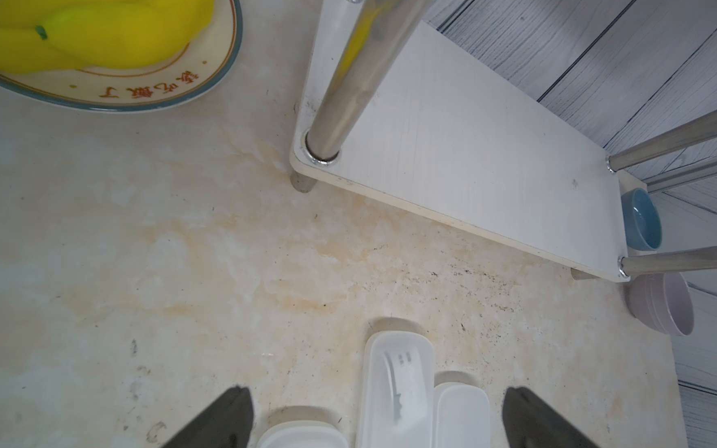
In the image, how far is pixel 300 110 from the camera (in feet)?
0.71

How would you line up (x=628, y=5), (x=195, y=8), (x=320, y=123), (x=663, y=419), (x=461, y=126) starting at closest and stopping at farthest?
1. (x=320, y=123)
2. (x=195, y=8)
3. (x=461, y=126)
4. (x=628, y=5)
5. (x=663, y=419)

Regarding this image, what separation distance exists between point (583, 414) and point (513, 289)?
0.21 m

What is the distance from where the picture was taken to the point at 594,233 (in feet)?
1.19

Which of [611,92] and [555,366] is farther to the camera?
[611,92]

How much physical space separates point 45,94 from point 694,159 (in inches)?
40.28

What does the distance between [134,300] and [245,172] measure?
0.399 feet

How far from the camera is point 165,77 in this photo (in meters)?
0.23

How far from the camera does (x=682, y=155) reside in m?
0.58

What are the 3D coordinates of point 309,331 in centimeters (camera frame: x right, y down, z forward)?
(-4.3, 9.1, 24.1)

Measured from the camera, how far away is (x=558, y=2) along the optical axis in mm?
369

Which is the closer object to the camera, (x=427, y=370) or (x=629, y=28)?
(x=427, y=370)

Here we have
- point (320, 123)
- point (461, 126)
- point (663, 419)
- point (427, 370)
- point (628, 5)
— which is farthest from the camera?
point (663, 419)

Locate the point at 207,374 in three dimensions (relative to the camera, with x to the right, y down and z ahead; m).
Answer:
(-0.112, 0.106, 0.204)

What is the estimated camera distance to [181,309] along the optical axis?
0.21 m

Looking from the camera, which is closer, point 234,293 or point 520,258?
point 234,293

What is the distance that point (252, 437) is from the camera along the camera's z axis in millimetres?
205

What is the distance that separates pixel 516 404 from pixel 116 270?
0.25 meters

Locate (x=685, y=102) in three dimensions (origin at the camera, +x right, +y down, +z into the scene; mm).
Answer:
(581, -203, 473)

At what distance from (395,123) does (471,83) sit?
12.8 centimetres

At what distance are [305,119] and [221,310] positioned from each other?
15.4 cm

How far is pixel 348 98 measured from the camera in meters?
0.15

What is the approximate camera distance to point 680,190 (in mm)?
598
